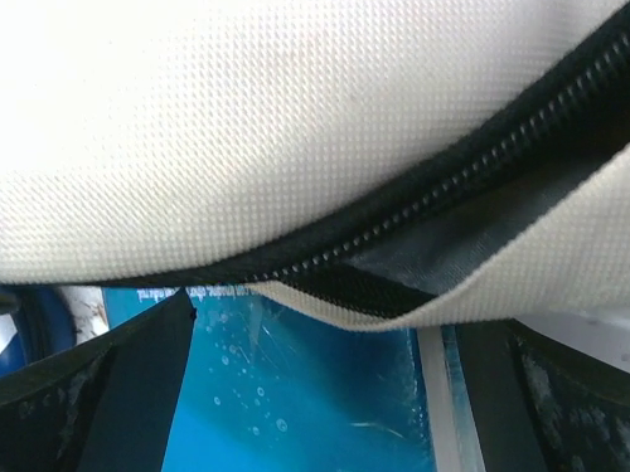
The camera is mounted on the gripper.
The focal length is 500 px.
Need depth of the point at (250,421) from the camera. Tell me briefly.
The point at (250,421) sits 176 mm from the camera.
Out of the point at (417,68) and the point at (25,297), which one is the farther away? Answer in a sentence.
Of the point at (417,68) and the point at (25,297), the more remote from the camera is the point at (25,297).
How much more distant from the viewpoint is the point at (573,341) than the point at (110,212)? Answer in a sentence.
Seen from the camera, the point at (573,341) lies further off than the point at (110,212) by about 51 mm.
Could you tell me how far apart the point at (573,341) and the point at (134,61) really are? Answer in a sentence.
The straight-line distance between the point at (573,341) and the point at (134,61) is 127 mm.
